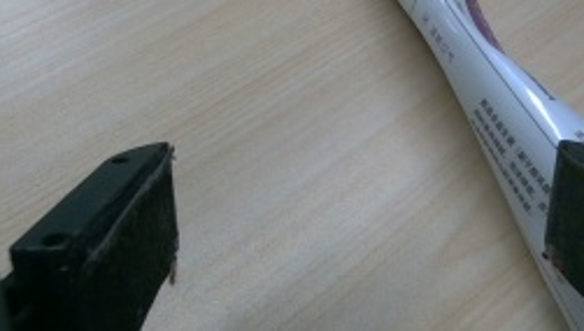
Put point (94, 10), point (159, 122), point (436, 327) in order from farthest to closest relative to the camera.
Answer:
point (94, 10), point (159, 122), point (436, 327)

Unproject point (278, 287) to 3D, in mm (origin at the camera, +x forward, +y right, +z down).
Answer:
(136, -3, 32)

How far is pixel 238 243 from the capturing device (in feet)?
0.469

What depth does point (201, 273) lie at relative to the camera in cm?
13.9

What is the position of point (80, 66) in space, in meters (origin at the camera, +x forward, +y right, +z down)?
(0.176, -0.072, -0.034)

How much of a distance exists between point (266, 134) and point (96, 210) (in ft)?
0.299

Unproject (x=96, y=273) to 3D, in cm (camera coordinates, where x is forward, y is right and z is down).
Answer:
(6.8, -2.5, 1.4)

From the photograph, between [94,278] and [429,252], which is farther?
[429,252]

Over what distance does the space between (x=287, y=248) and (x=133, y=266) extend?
0.066 meters

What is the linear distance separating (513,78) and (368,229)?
0.189 ft

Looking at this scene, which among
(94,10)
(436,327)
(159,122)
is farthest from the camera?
(94,10)

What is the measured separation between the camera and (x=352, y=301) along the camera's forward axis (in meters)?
0.134

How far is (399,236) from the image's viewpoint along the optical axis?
0.470ft

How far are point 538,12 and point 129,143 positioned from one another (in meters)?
0.159

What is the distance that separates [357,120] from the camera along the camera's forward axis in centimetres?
16.4

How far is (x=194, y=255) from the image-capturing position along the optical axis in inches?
5.56

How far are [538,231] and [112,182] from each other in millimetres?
100

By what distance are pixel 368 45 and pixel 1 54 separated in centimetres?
12.9

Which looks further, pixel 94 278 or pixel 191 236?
pixel 191 236

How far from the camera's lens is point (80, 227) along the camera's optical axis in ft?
0.226

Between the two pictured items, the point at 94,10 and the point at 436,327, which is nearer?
the point at 436,327

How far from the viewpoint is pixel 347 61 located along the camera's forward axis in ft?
0.579

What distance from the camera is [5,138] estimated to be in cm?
16.1
